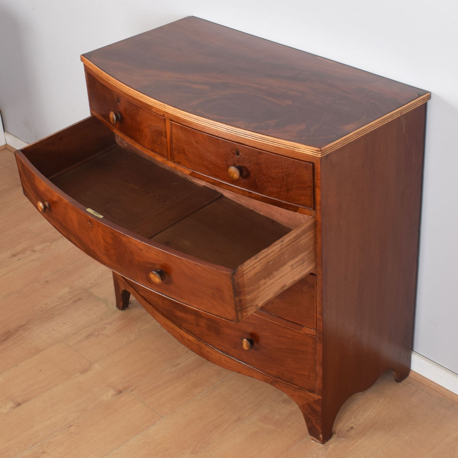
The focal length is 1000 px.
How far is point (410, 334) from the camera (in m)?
3.169
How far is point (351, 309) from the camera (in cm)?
284.8
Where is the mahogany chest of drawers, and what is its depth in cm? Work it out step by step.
Position in the image: (247, 203)
Endpoints: (84, 62), (410, 341)
Span in pixels = √((410 − 84)² + (341 − 62)²) = 429 px
Real span ≈ 119.9 cm
Distance from the camera = focal length × real span ÷ span in pixels = 1000 × 119.9 ÷ 429 = 279.5 cm
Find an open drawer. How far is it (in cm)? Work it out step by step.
Position in the image: (160, 224)
Endpoints: (16, 153), (291, 284)
Span in pixels = √((291 − 16)² + (284 − 153)²) = 305 px
Real span ≈ 85.4 cm
Distance from the camera = focal length × real span ÷ span in pixels = 1000 × 85.4 ÷ 305 = 280.0 cm
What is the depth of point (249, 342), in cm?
292.9
